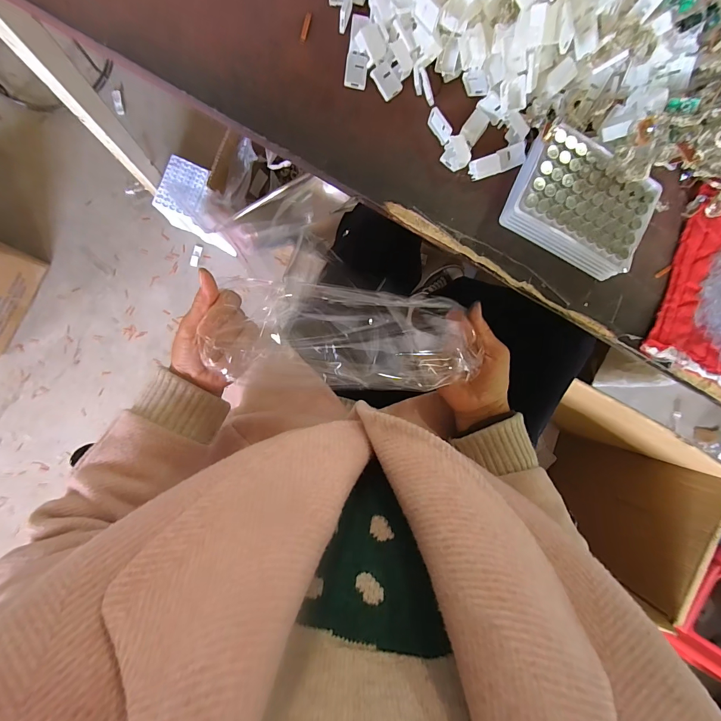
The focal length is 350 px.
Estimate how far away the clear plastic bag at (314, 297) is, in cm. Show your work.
Edges: (200, 333), (473, 333)
True size ≈ 25.8 cm
Size in the image = 473 - 200 = 273 px
Distance from the camera = focal length × true size / size in the image = 350 × 25.8 / 273 = 33.1 cm
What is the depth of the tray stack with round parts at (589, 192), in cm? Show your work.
Edges: (519, 169), (642, 238)
True size ≈ 13.6 cm
Size in the image = √((642 - 519)² + (238 - 169)²) = 141 px
Distance from the camera = focal length × true size / size in the image = 350 × 13.6 / 141 = 33.8 cm
